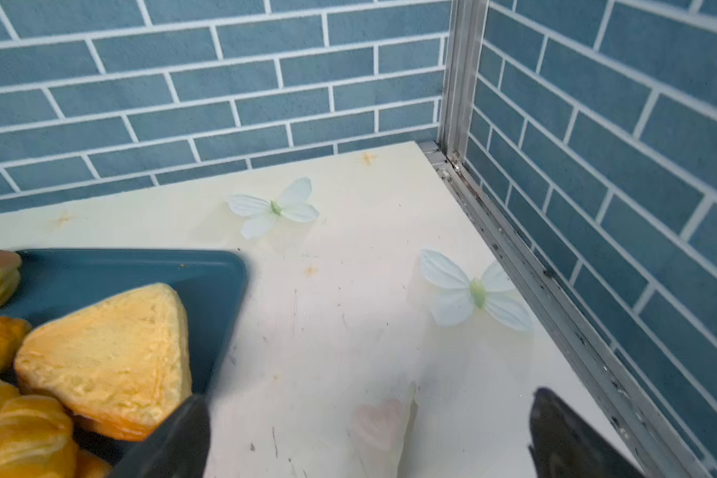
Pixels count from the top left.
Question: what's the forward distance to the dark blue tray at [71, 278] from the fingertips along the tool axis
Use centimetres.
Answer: 22.8 centimetres

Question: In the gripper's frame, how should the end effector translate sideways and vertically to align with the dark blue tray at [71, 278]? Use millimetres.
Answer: left by 285 millimetres and down by 133 millimetres

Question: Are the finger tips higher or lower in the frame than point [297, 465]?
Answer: higher

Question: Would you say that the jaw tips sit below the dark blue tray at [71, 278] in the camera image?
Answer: yes

